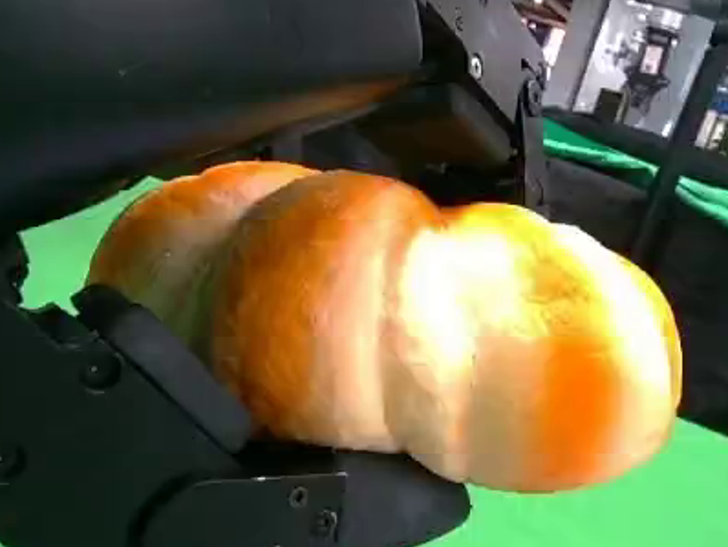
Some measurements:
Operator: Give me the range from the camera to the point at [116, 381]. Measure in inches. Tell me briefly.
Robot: Roughly 3.3 in from the viewpoint.
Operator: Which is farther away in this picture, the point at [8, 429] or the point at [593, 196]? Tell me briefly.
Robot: the point at [593, 196]
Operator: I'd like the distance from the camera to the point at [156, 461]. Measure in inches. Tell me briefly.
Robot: 3.4 in or so.
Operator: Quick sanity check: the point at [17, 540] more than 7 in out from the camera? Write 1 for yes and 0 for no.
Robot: 0
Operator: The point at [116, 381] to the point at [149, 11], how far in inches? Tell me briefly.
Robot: About 1.6 in apart.
